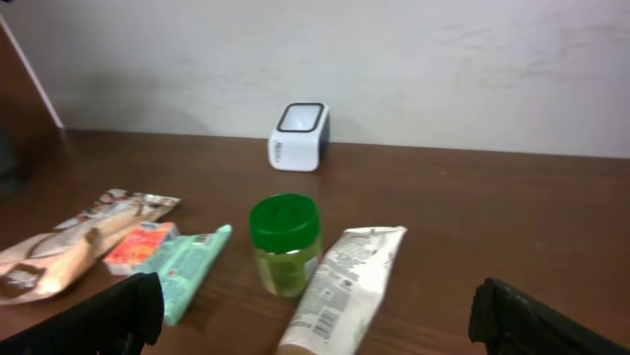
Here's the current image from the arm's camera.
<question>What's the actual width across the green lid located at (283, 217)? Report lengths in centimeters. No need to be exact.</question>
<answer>About 6 centimeters.</answer>
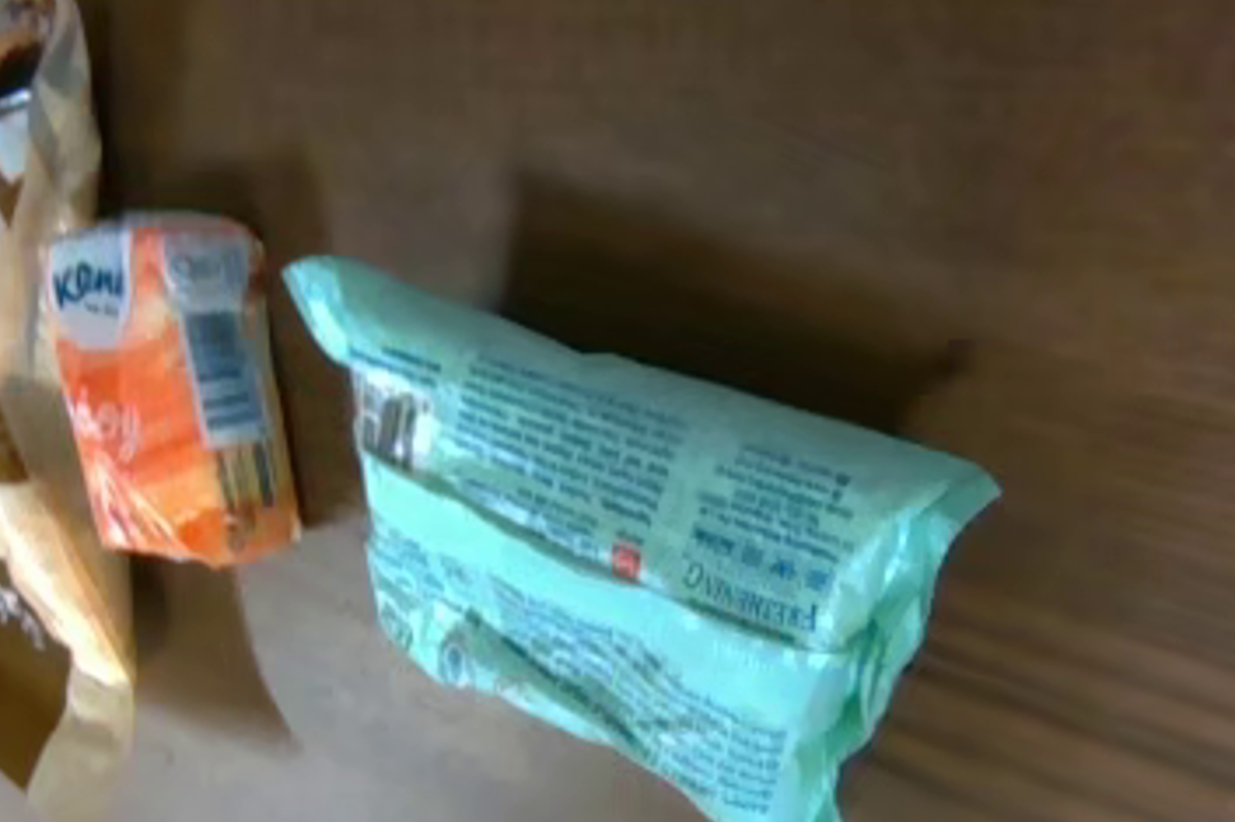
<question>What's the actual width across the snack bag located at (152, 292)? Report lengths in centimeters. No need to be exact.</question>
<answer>About 5 centimeters.</answer>
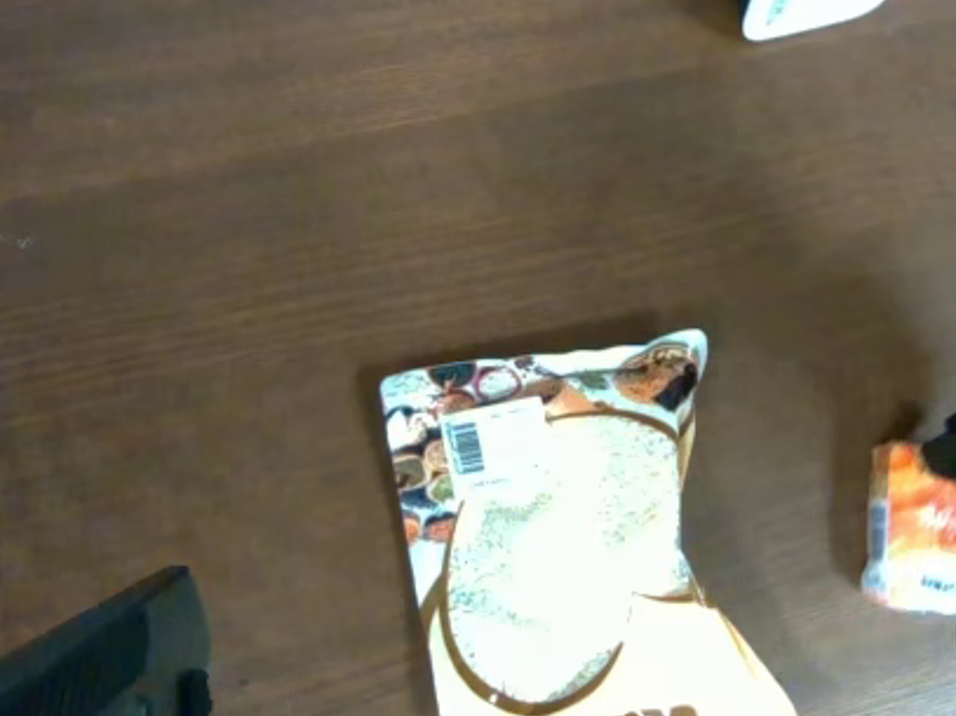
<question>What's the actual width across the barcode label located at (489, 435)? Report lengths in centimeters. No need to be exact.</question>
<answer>About 5 centimeters.</answer>
